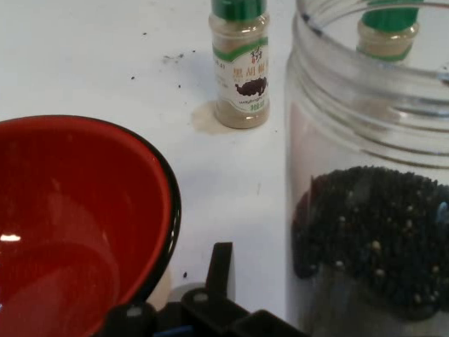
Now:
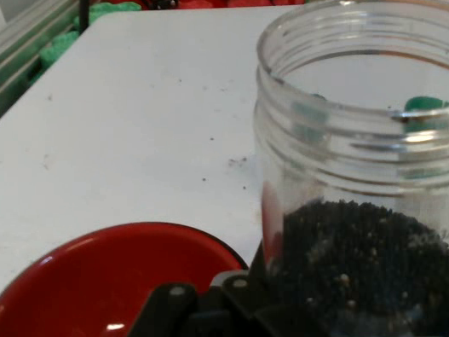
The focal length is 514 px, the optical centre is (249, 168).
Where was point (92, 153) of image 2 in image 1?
[3, 48]
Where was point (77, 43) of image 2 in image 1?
out of view
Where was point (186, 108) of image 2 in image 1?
[117, 0]
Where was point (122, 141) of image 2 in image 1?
[40, 35]
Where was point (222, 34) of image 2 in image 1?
out of view
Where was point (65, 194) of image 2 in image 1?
out of view
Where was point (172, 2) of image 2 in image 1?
out of view
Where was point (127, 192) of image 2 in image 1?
[42, 91]
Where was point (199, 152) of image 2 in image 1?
[130, 47]
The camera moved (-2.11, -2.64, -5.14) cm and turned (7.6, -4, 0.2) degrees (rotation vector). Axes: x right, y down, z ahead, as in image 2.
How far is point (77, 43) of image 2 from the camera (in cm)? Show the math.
In image 1: out of view, so can't triangulate
Depth by eye ~ 75.9 cm
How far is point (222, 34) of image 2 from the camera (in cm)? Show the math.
In image 1: out of view, so can't triangulate
Depth by eye ~ 74.0 cm
